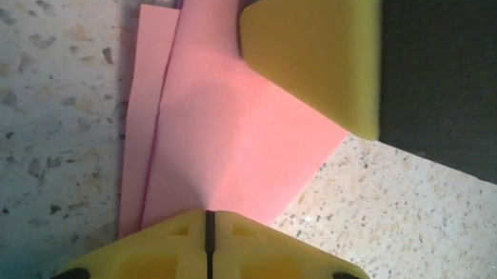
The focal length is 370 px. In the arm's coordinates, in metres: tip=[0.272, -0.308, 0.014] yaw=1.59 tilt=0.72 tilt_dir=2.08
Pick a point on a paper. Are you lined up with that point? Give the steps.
Paper: at (238, 147)
Spot straight below the gripper: (199, 222)
Offset right in the picture ≈ 0.012 m
Offset up in the picture ≈ 0.018 m
Picture right, in the arm's axes = (cos(yaw), sin(yaw)) = (cos(1.59), sin(1.59)) = (-0.019, 1.000)
Picture up, in the arm's axes = (-sin(yaw), cos(yaw)) = (-1.000, -0.019)
Move = offset right × picture right + offset up × picture up = 0.012 × (-0.019, 1.000) + 0.018 × (-1.000, -0.019) = (-0.018, 0.012) m
New position = tip + move = (0.272, -0.308) + (-0.018, 0.012) = (0.254, -0.296) m
Length of the move = √((-0.018)² + 0.012²) = 0.022 m
Lined up (within 0.02 m)? 0.022 ≥ 0.02, so no
